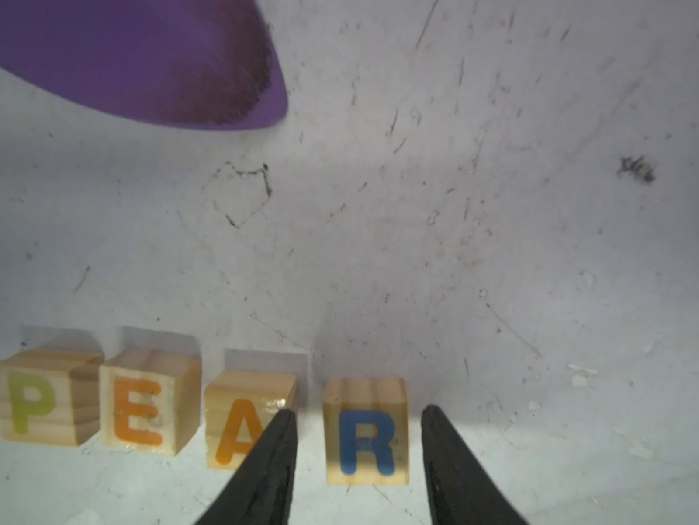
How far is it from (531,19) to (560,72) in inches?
0.72

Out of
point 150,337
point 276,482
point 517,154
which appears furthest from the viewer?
point 150,337

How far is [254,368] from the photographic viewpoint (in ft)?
0.391

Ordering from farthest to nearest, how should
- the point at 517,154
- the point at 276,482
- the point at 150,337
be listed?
the point at 150,337 > the point at 517,154 > the point at 276,482

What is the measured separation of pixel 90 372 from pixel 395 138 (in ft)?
0.470

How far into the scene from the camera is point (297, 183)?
107 mm

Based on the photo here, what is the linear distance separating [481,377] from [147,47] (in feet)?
0.496

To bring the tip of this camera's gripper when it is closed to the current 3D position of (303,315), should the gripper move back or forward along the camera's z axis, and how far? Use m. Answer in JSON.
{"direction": "forward", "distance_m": 0.018}

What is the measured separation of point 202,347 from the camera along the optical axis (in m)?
0.120

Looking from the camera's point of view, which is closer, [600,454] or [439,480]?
[439,480]

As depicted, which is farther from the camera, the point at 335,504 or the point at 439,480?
the point at 335,504

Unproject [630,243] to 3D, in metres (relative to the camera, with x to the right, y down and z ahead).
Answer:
(0.098, -0.006, 0.100)

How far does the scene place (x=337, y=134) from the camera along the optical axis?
103mm

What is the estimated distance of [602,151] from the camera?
0.317 ft

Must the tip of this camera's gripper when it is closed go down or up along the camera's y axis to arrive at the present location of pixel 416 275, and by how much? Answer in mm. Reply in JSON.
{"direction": "up", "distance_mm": 45}

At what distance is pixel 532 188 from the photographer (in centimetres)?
10.0

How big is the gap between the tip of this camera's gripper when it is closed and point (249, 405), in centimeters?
4.0

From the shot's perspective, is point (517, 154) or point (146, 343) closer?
point (517, 154)

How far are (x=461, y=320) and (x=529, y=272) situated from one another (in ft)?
0.094

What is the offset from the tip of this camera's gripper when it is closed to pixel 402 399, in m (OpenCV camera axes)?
(0.015, -0.006, 0.004)

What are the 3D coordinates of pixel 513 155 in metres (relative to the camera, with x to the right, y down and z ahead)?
(0.056, -0.034, 0.099)

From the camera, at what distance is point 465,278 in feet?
0.350

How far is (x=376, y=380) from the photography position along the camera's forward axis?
4.46 inches

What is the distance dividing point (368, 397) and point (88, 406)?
0.110 m

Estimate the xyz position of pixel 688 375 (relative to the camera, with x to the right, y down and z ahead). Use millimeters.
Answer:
(124, 38, 105)

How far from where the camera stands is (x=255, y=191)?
109mm
